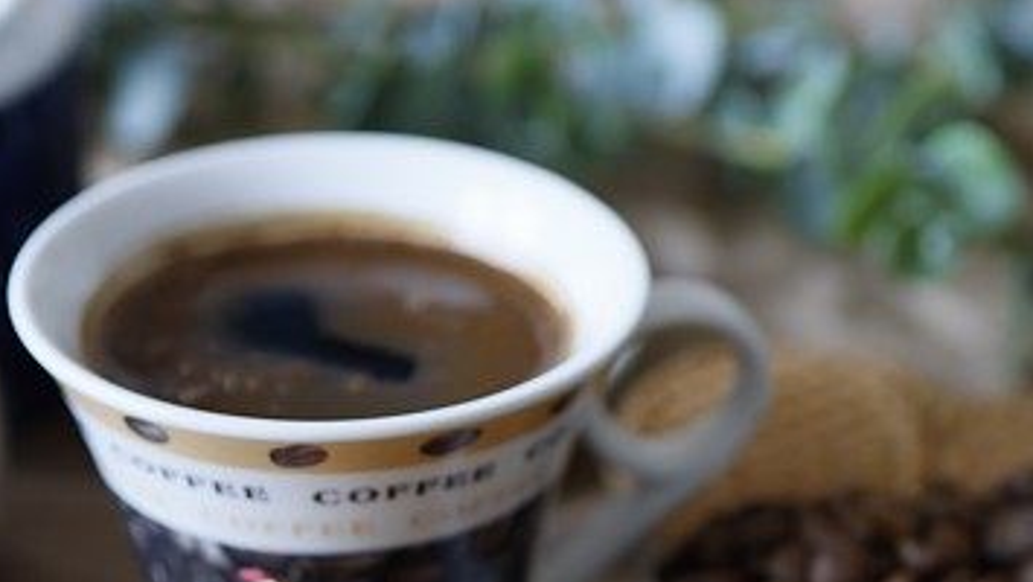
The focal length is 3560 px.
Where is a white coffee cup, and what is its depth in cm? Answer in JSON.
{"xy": [405, 472], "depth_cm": 56.3}
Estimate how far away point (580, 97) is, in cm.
76.1
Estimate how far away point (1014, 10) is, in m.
0.75
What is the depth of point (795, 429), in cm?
67.6
